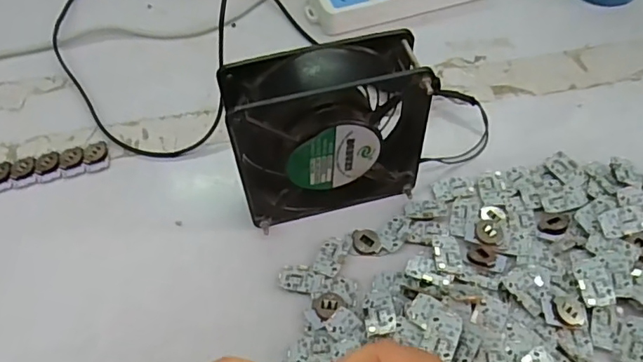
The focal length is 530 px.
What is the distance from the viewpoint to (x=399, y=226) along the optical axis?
14.35 inches

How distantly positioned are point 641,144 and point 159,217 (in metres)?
0.37

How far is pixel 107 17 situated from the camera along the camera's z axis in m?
0.52

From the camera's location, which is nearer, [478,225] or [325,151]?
[325,151]

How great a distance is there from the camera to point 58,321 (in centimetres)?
33.9

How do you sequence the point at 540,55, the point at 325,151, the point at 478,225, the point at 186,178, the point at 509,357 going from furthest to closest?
the point at 540,55 → the point at 186,178 → the point at 478,225 → the point at 325,151 → the point at 509,357

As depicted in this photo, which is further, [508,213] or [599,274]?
[508,213]

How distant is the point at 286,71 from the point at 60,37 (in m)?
0.30

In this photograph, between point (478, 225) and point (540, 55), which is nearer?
point (478, 225)

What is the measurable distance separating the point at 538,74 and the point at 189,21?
0.33 meters

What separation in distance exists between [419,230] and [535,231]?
0.08 m

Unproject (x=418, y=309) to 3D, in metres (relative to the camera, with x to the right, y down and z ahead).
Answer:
(0.056, 0.075, 0.307)

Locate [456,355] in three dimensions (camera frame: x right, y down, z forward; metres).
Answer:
(0.074, 0.095, 0.289)

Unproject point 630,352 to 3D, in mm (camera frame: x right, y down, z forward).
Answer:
(178, 99, 304)

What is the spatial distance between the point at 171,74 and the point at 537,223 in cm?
32.7

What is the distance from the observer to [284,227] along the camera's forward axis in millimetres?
368

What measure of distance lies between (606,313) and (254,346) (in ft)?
0.71

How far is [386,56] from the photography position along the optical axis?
320 mm

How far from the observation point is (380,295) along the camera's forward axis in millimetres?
317

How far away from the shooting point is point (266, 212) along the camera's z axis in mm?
361

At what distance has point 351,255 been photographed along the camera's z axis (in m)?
0.35

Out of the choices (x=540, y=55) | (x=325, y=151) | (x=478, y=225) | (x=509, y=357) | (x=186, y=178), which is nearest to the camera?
(x=509, y=357)

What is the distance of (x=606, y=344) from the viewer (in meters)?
0.31
